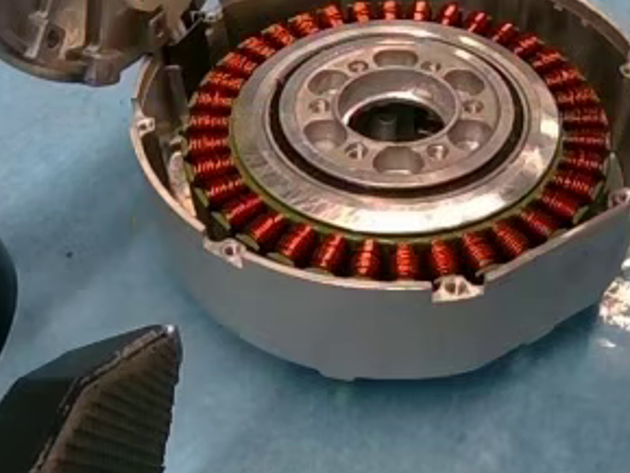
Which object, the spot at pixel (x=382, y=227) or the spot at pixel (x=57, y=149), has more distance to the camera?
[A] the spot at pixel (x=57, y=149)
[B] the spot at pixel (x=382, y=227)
[A] the spot at pixel (x=57, y=149)
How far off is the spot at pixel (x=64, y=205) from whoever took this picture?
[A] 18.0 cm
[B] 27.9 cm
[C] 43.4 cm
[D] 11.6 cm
[A] 18.0 cm
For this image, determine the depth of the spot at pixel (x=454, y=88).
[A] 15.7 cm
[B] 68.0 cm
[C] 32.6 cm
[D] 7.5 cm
[A] 15.7 cm
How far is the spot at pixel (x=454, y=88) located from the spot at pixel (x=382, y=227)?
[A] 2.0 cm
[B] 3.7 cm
[B] 3.7 cm
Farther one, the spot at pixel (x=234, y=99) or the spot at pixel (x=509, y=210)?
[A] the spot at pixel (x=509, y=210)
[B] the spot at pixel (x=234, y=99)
[B] the spot at pixel (x=234, y=99)
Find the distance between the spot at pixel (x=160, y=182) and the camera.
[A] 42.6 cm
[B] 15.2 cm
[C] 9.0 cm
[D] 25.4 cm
[B] 15.2 cm
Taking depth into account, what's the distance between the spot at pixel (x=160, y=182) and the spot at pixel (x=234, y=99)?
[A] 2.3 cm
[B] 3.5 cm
[A] 2.3 cm
